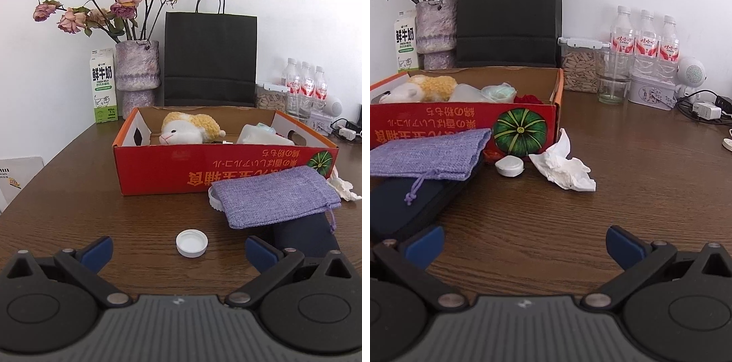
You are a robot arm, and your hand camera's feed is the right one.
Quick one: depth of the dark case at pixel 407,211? approx. 172 millimeters
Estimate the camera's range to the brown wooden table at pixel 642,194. approx. 236 millimeters
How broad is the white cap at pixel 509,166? approx. 28 millimeters
